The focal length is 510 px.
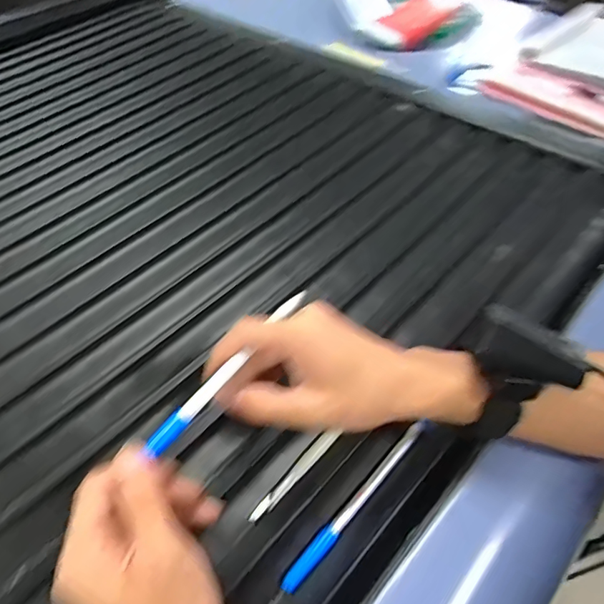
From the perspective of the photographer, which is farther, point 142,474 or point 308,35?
point 308,35

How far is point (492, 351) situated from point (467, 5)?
915 millimetres

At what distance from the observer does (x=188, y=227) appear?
0.579 m

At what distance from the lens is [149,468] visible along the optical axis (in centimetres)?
28.0

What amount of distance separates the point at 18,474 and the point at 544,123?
0.686m

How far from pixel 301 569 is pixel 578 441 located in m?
0.207

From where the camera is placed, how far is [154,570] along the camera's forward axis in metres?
0.251

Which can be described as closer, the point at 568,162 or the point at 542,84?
the point at 568,162

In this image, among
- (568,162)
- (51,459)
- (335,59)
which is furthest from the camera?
(335,59)

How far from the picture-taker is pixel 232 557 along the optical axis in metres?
0.348

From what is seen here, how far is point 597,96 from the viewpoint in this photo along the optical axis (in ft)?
2.129

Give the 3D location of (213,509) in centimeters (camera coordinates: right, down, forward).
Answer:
(-5.3, 12.5, 30.8)

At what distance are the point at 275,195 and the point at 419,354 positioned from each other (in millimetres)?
281

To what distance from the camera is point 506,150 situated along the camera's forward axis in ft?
2.037

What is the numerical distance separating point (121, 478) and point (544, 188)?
0.542 m

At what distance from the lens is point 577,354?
0.323 metres

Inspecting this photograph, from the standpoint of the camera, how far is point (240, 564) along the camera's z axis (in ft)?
1.137

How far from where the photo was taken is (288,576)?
33.9 cm

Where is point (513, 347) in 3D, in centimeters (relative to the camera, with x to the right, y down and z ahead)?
(12.8, 2.8, 31.0)

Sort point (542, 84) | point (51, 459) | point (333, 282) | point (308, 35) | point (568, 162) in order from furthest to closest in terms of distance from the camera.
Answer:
1. point (308, 35)
2. point (542, 84)
3. point (568, 162)
4. point (333, 282)
5. point (51, 459)

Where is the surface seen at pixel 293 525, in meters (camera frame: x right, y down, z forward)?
(-0.006, 0.157, 0.358)

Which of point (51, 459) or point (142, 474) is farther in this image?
point (51, 459)

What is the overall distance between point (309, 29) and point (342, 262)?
67.0 cm
